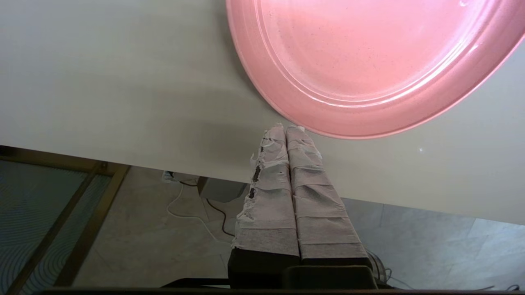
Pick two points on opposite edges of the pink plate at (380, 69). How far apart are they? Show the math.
Physical size ~ 17.5 cm
Edges: (245, 69), (494, 69)
Size in the image = 494 - 245 = 249 px
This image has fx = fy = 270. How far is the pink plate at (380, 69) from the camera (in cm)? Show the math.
Distance from the camera = focal length * physical size / size in the image = 270 * 17.5 / 249 = 19.0 cm
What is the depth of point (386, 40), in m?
0.188
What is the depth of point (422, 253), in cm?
202.1
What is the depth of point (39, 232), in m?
0.909
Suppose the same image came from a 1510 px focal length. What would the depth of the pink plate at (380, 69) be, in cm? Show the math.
Distance from the camera = focal length * physical size / size in the image = 1510 * 17.5 / 249 = 106.1 cm
